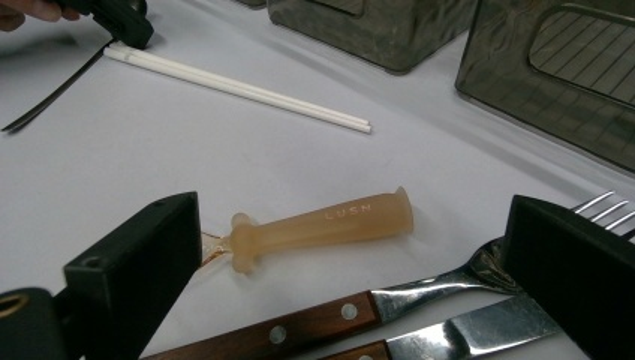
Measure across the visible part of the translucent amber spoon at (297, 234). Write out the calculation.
Real span ≈ 8.8 cm
Endpoints: (214, 248), (412, 215)
Span in the image = √((412 − 214)² + (248 − 215)²) = 201 px
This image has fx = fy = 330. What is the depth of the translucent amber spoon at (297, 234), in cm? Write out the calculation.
Distance = focal length × real span ÷ span in the image = 330 × 8.8 ÷ 201 = 14.4 cm
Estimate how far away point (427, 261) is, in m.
0.14
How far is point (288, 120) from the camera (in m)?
0.20
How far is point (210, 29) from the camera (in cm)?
29.8
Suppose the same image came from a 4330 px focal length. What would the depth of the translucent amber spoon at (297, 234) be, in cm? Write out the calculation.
Distance = focal length × real span ÷ span in the image = 4330 × 8.8 ÷ 201 = 189.6 cm
